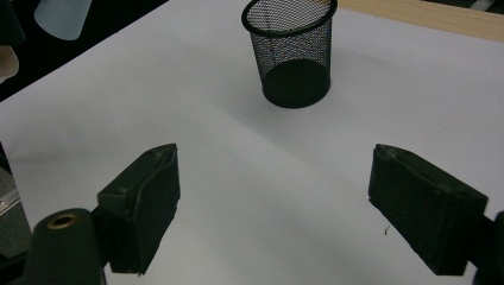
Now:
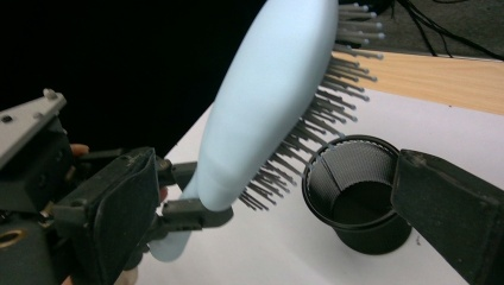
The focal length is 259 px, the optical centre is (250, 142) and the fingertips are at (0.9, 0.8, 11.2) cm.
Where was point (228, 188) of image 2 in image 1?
out of view
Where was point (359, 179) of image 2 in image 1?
[294, 56]
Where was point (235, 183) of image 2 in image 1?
out of view
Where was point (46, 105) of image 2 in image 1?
out of view
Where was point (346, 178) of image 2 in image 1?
[282, 53]
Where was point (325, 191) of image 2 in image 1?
[260, 59]
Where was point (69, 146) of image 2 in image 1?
out of view
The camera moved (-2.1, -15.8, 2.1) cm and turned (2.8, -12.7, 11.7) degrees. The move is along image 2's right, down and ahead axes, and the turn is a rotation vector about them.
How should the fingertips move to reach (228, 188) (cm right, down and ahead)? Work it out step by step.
In image 1: out of view, so can't triangulate
Estimated depth ~ 12.1 cm
Right of the camera = (x - centre x) * depth / focal length = (228 - 250) * 12.1 / 259 = -1.0 cm
Down from the camera = (y - centre y) * depth / focal length = (188 - 142) * 12.1 / 259 = 2.1 cm
Offset = (right, down, depth) - fingertips = (-1.0, 2.1, 12.1) - (0.9, 0.8, 11.2) = (-1.9, 1.3, 0.9) cm
Is that point where the fingertips would close? maybe
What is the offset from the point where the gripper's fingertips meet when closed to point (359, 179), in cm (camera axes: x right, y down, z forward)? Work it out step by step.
In image 1: (294, 56)
Lens distortion: small
Corrected for the turn = (294, 56) rotated by (-2.8, 12.7, -11.7) degrees = (336, 52)
Disparity in y = 52 - 179 = -127 px
Pixels from centre = 52 - 142 = -90 px
Depth = (focal length * move down - pixels from centre * move ahead) / disparity = (259 * (-15.8) - (-90) * 2.1) / (-127) = (-4092.2 - (-189)) / (-127) = -3903.2 / (-127) = 30.7 cm
Right of the camera = (x - centre x) * depth / focal length = (359 - 250) * 30.7 / 259 = 12.9 cm
Down from the camera = (y - centre y) * depth / focal length = (179 - 142) * 30.7 / 259 = 4.4 cm
Offset = (right, down, depth) - fingertips = (12.9, 4.4, 30.7) - (0.9, 0.8, 11.2) = (12.0, 3.6, 19.5) cm
Is that point where the fingertips would close? no
